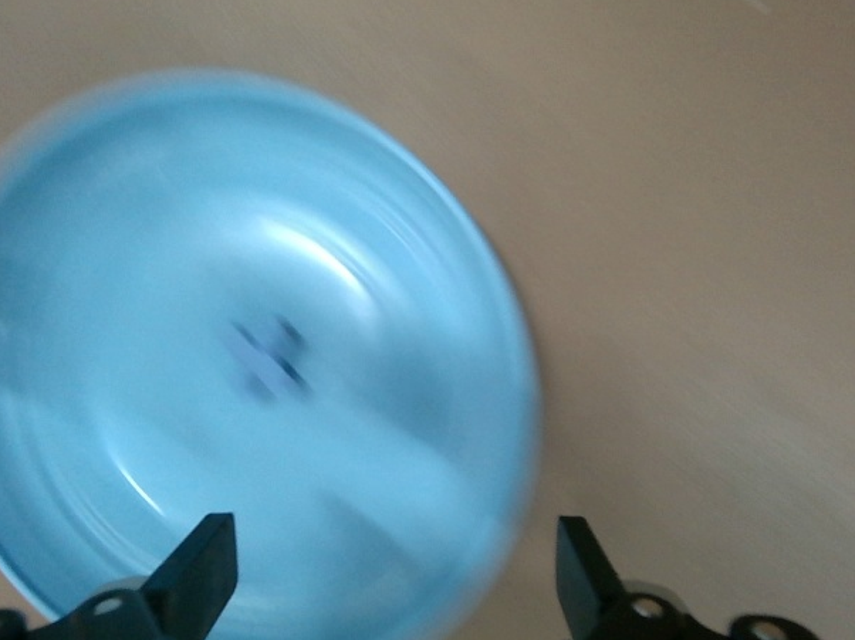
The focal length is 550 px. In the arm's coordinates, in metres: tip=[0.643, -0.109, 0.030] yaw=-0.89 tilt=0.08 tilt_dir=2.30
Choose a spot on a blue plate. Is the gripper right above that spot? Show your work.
Blue plate: at (242, 311)
Going straight down, the gripper lands at: (406, 514)
Offset right in the picture ≈ -0.055 m
Offset up in the picture ≈ 0.070 m
Picture right, in the arm's axes = (cos(yaw), sin(yaw)) = (cos(-0.89), sin(-0.89)) = (0.629, -0.777)
Picture up, in the arm's axes = (-sin(yaw), cos(yaw)) = (0.777, 0.629)
Move = offset right · picture right + offset up · picture up = -0.055 · (0.629, -0.777) + 0.070 · (0.777, 0.629) = (0.020, 0.087) m
New position = tip + move = (0.643, -0.109) + (0.020, 0.087) = (0.663, -0.022) m
Length of the move = √(0.020² + 0.087²) = 0.089 m
Lined up (within 0.02 m)? 0.089 ≥ 0.02, so no
